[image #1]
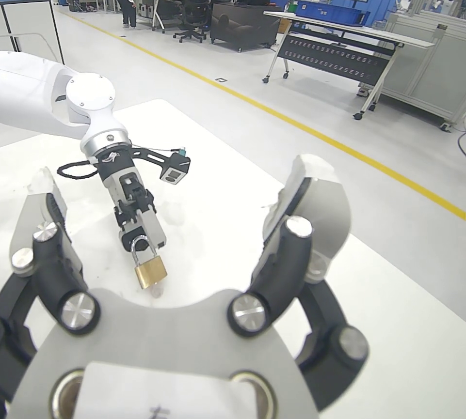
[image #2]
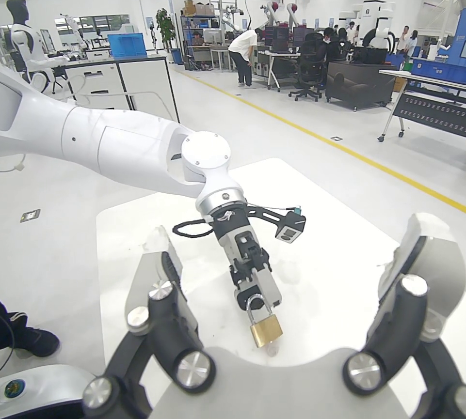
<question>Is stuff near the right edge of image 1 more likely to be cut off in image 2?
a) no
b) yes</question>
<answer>b</answer>
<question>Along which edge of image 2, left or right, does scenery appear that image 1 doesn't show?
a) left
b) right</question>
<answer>a</answer>
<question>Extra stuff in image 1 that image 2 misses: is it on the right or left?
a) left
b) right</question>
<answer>b</answer>
